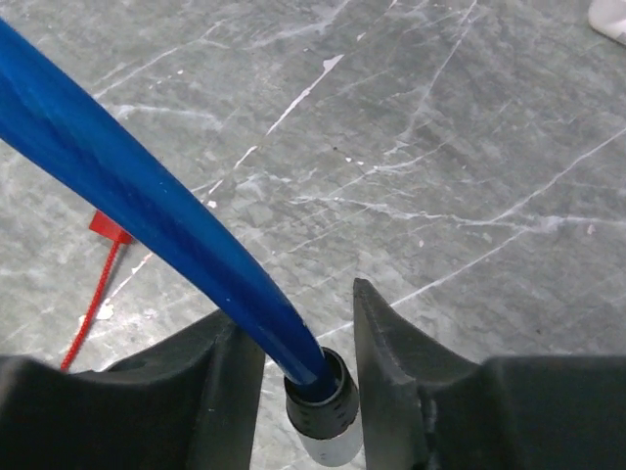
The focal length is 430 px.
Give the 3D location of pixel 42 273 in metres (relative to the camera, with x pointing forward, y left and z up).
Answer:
(0.365, 0.229, -0.033)

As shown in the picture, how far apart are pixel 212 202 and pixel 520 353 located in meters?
0.280

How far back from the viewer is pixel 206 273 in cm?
7.8

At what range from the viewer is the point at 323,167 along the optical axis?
0.364 metres

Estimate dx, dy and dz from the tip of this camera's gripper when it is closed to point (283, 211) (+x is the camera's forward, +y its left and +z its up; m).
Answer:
(0.210, 0.024, 0.037)

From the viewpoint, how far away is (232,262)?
81mm

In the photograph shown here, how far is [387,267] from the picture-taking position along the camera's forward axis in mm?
346

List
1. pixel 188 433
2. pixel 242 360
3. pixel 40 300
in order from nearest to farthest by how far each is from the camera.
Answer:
pixel 188 433, pixel 242 360, pixel 40 300

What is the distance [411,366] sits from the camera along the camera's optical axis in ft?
0.234

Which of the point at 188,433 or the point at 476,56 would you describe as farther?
the point at 476,56

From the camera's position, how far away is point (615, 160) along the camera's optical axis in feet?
1.142

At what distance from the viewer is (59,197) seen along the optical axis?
37.5 cm

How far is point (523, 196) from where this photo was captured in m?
0.348

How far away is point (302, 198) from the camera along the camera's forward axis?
36.0 cm

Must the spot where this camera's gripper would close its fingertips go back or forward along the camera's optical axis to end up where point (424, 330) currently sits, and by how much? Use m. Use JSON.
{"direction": "forward", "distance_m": 0.187}

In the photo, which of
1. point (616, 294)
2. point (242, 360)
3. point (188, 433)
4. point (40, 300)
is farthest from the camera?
point (40, 300)

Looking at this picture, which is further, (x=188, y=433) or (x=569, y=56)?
(x=569, y=56)

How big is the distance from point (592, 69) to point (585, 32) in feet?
0.116

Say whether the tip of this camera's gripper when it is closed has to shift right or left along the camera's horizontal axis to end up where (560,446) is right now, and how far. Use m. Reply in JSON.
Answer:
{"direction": "right", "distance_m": 0.018}

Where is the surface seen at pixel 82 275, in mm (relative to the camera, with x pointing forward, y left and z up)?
(362, 194, -34)

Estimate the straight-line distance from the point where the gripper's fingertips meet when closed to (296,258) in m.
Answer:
0.203

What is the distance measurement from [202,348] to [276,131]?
30.9 centimetres

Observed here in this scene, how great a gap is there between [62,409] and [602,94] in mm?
443

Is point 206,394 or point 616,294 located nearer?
point 206,394

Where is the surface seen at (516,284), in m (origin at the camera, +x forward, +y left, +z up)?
(0.337, -0.165, -0.040)

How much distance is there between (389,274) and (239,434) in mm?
257

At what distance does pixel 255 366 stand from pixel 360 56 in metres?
0.330
